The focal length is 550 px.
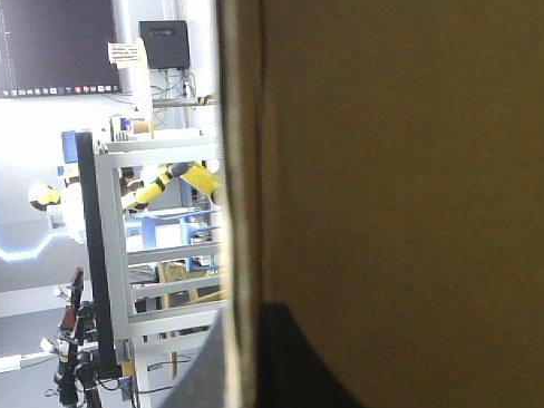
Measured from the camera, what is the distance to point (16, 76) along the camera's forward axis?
16.182ft

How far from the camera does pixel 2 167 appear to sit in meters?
5.123

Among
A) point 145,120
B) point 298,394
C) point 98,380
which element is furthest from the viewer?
point 145,120

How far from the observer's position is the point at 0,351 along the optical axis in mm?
4732

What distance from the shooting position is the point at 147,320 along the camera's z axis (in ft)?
5.961

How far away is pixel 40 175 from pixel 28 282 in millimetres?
1132

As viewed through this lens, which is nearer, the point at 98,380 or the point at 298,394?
the point at 298,394

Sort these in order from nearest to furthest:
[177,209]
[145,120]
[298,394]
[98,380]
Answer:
1. [298,394]
2. [98,380]
3. [145,120]
4. [177,209]

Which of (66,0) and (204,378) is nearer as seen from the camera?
(204,378)

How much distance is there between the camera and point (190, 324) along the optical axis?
196.5 cm

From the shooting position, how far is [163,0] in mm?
5160

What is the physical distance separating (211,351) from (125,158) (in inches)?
62.21

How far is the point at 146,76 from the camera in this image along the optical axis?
299.4 cm

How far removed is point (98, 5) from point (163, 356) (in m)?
3.976

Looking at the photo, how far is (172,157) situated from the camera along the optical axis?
169.7 cm

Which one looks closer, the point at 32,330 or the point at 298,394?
the point at 298,394

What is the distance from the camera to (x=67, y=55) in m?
5.016

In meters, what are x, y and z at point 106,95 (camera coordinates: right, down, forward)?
(-1.586, -1.044, 5.230)

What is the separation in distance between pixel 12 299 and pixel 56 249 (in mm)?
628

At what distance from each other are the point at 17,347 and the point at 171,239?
172.8 centimetres

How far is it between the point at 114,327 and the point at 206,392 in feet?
5.614

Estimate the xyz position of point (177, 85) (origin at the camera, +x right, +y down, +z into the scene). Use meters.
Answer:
(-0.924, -1.167, 5.373)

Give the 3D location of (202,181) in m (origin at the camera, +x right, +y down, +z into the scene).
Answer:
(-0.440, -0.145, 3.454)
